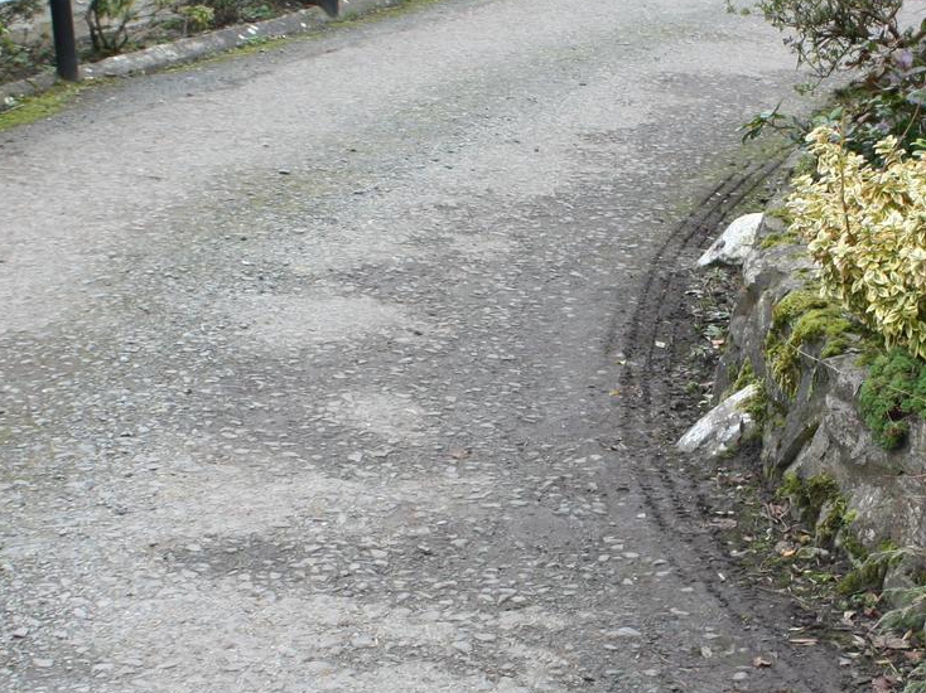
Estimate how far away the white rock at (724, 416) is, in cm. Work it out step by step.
Endpoints: (679, 451), (759, 386)
Real size: about 35.8 cm
Apparent size = sqrt((759 - 679)^2 + (451 - 386)^2) = 103 px
Focal length: about 1930 px
Distance from the camera = focal length * real size / apparent size = 1930 * 35.8 / 103 = 670.8 cm
